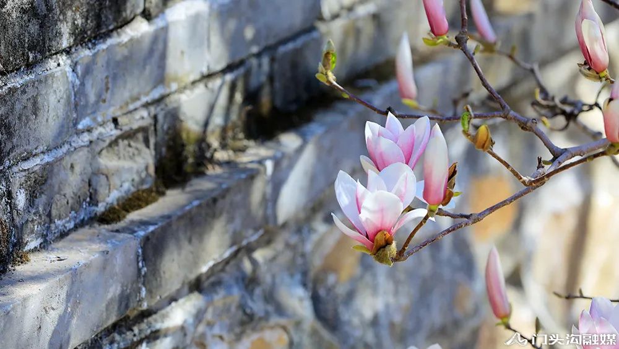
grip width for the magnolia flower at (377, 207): 7.6 cm
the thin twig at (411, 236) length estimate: 4.6 cm
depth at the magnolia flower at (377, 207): 98.1 cm
